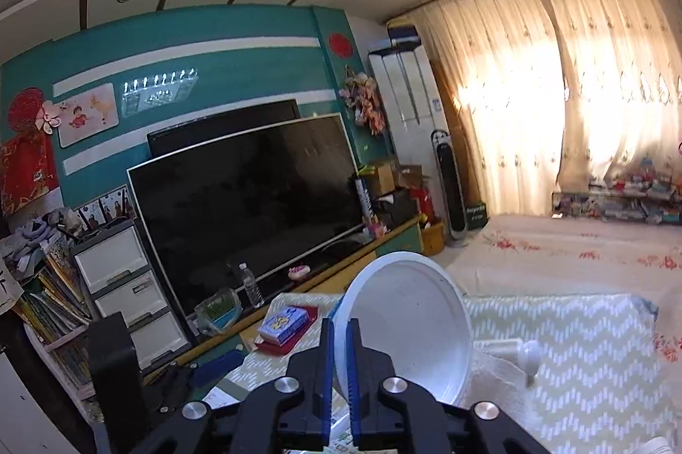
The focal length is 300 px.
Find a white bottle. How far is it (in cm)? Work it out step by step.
Location: (249, 281)
Opposite edges: (241, 263), (259, 307)
Size in pixels = √((259 − 241)² + (307 − 263)²) = 48 px
Actual size ≈ 23.5 cm
Distance = focal length × actual size ÷ size in pixels = 300 × 23.5 ÷ 48 = 146.9 cm
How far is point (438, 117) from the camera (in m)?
2.20
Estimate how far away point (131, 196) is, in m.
1.23
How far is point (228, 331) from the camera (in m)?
1.24
